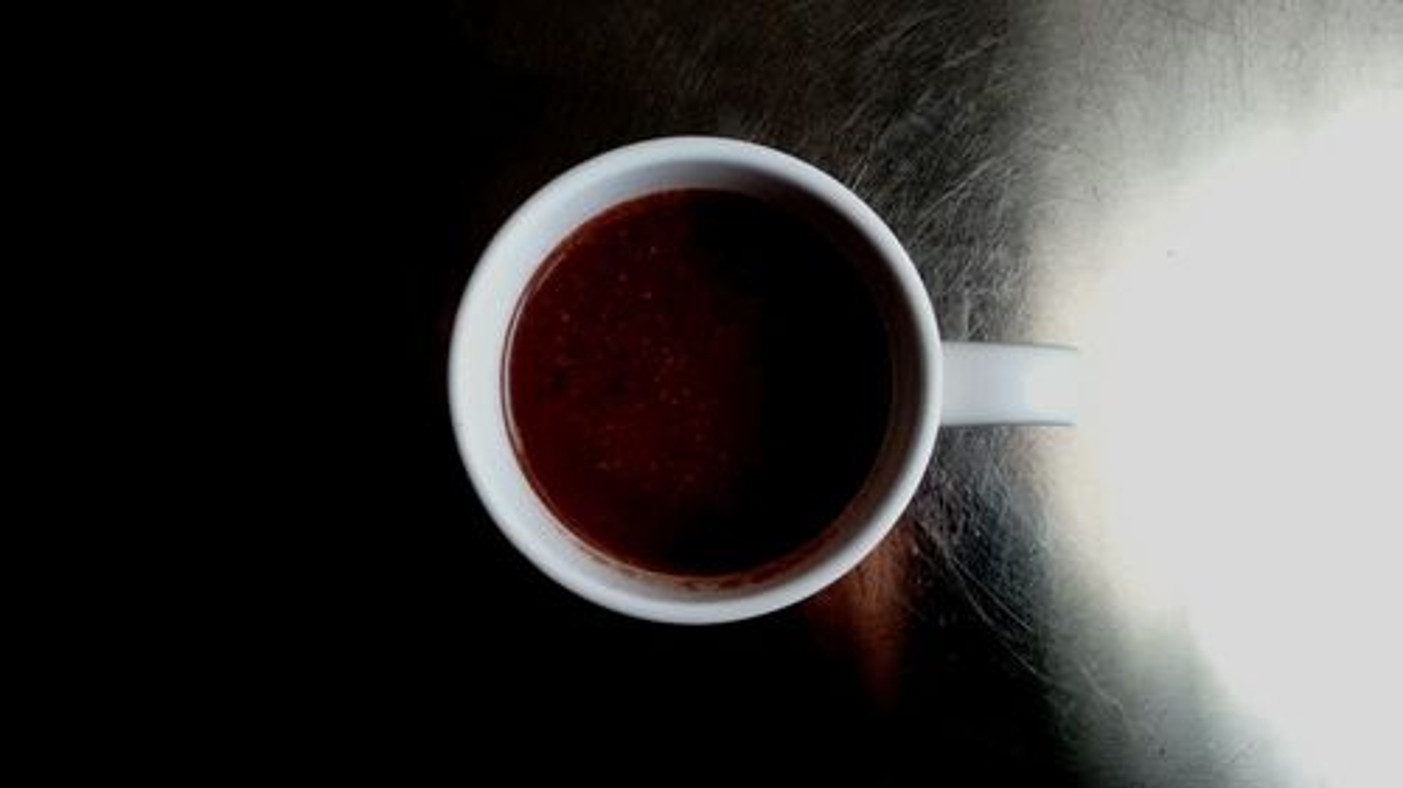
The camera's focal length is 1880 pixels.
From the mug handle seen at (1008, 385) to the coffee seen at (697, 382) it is 5.7 cm.
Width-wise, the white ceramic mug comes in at 8.4 cm.
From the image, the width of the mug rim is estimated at 8.5 cm.
